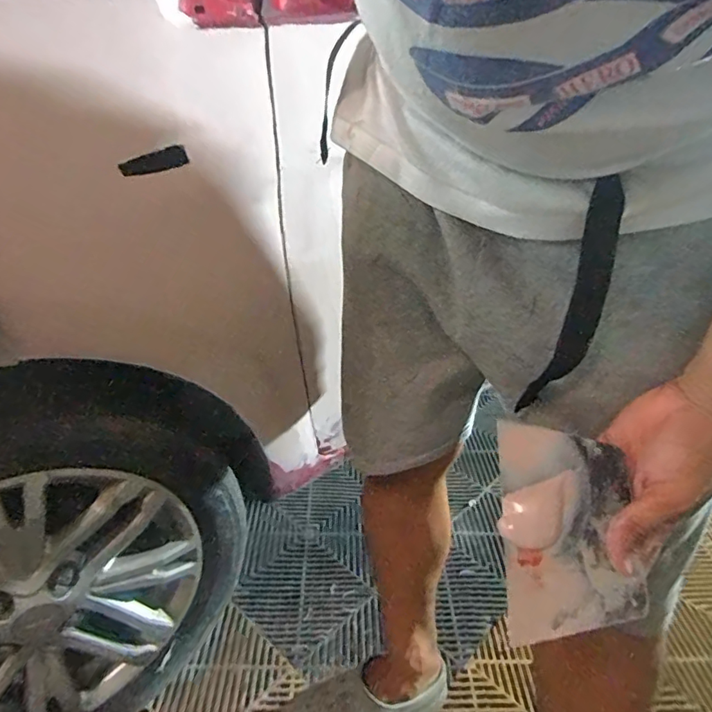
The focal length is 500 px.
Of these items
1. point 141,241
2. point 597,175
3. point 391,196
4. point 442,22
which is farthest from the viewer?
point 141,241

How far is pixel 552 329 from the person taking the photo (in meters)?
0.401

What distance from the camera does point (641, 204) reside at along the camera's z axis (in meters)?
0.357

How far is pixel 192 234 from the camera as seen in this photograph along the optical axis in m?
0.569

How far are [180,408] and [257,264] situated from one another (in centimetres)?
21.0

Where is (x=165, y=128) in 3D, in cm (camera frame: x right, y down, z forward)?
(-20.1, -24.0, 53.2)

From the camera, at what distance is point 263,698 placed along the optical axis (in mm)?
802

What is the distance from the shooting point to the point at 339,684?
2.624 ft

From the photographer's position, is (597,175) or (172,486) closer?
(597,175)

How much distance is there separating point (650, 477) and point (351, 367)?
0.299 m

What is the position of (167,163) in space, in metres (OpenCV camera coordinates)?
(-0.194, -0.198, 0.520)

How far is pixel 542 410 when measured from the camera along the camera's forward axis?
0.427 m

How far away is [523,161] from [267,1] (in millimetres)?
408

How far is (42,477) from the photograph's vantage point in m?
0.555

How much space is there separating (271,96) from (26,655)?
2.436ft

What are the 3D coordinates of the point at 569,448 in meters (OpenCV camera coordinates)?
(0.158, 0.068, 0.373)

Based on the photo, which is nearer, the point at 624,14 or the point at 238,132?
the point at 624,14

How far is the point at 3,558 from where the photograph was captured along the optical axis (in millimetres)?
571

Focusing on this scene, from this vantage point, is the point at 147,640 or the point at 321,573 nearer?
the point at 147,640

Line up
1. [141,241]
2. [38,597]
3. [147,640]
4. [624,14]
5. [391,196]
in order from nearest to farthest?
1. [624,14]
2. [391,196]
3. [141,241]
4. [38,597]
5. [147,640]

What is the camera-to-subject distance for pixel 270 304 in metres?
0.642

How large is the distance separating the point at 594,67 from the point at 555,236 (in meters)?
0.154

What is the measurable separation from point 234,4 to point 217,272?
0.291 meters
